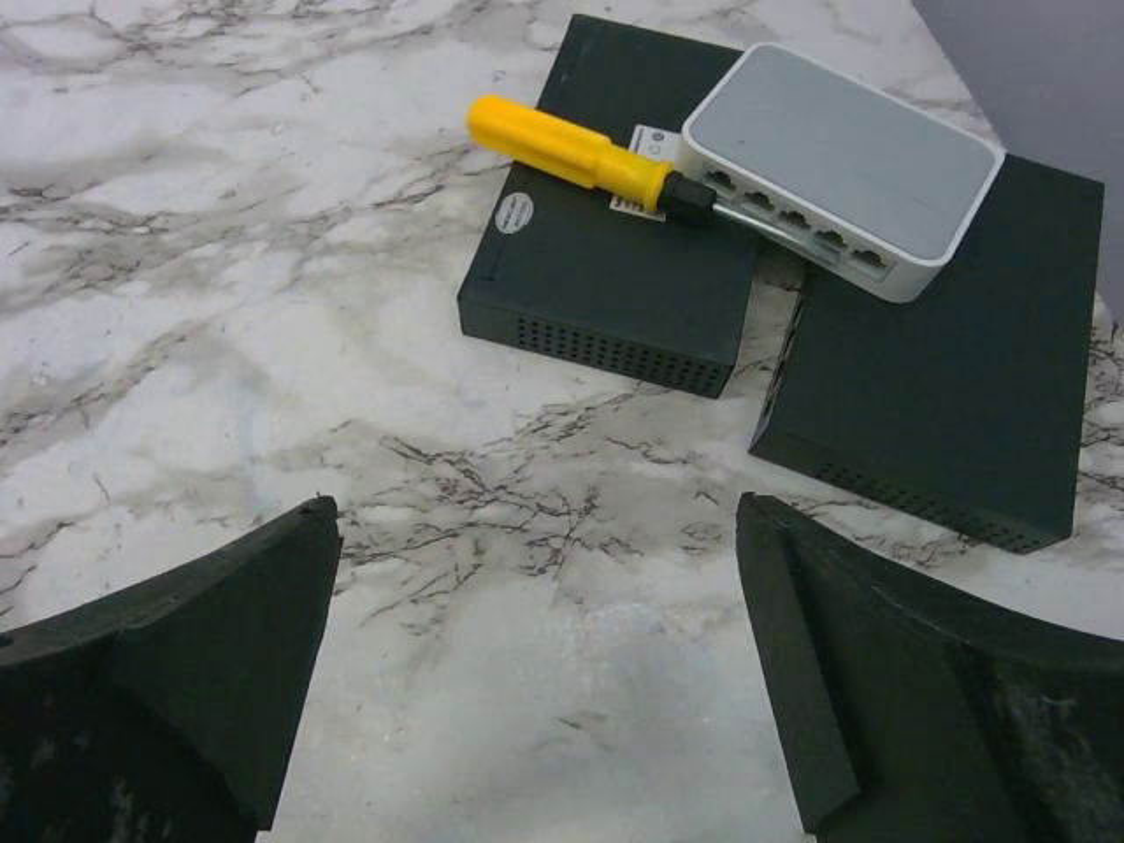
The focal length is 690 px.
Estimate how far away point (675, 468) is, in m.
0.24
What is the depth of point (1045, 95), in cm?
32.0
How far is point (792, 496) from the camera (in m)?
0.24
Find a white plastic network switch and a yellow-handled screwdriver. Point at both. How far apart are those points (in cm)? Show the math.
White plastic network switch: at (843, 167), depth ≈ 24.3 cm
Yellow-handled screwdriver: at (569, 155), depth ≈ 25.2 cm
Difference in the image plane ≈ 9.8 cm
Depth difference = 25.2 − 24.3 = 0.9 cm
Distance = √(difference in the image plane² + depth difference²) = √(9.8² + 0.9²) = 9.8 cm
